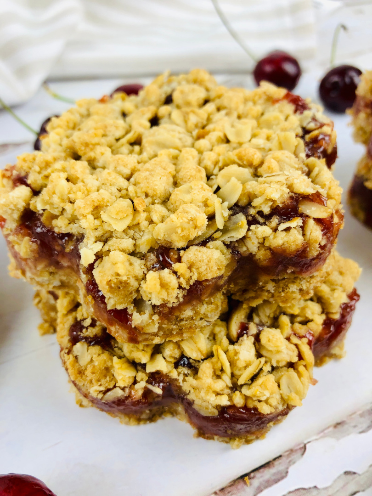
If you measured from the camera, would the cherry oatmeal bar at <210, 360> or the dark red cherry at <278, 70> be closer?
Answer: cherry oatmeal bar
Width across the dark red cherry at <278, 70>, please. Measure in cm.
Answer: 2.2
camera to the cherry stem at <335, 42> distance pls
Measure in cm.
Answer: 34.1
